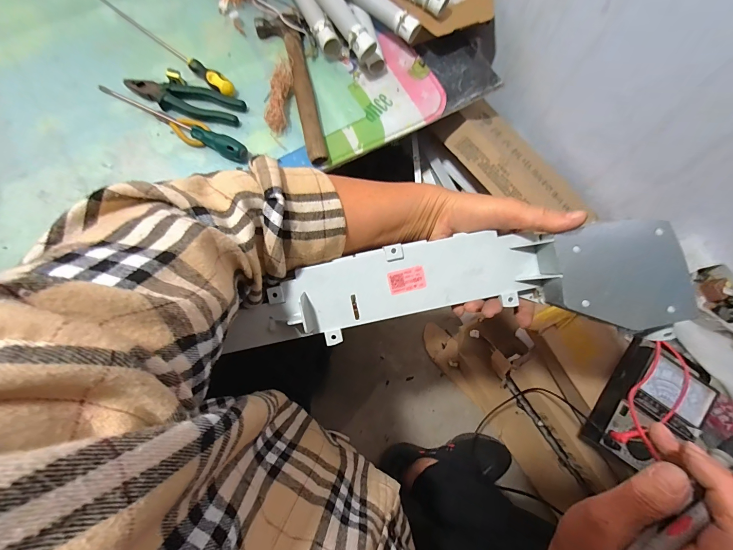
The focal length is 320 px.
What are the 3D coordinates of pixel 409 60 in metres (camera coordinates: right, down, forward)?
(0.080, -0.397, 0.596)

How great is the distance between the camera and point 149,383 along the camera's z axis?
0.117 metres

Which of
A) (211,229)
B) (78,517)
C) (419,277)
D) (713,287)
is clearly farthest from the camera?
(713,287)

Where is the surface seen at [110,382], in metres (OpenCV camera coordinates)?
(-0.086, 0.036, 0.108)

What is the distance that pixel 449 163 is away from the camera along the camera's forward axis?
0.707 meters

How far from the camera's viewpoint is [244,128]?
53.1cm

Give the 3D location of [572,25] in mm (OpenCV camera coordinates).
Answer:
(343, -415, 536)

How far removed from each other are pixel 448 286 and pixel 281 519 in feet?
0.685

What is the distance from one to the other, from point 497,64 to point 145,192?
749mm

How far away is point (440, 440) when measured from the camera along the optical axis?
68.8 cm

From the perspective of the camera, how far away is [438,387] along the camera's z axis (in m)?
0.722

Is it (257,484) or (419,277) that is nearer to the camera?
(257,484)

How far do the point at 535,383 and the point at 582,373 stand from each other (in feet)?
0.278

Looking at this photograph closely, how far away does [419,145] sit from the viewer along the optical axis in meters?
0.699

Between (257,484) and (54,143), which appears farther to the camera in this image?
(54,143)

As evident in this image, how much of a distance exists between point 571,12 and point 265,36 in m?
0.524

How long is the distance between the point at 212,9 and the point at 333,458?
2.557ft

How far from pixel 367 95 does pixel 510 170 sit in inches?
11.90

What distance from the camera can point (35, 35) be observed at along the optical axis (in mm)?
569

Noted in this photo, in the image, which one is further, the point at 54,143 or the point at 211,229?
the point at 54,143

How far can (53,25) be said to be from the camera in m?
0.574

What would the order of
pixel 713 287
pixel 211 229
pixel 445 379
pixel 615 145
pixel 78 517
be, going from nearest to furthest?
1. pixel 78 517
2. pixel 211 229
3. pixel 713 287
4. pixel 615 145
5. pixel 445 379

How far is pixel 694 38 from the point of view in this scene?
16.65 inches
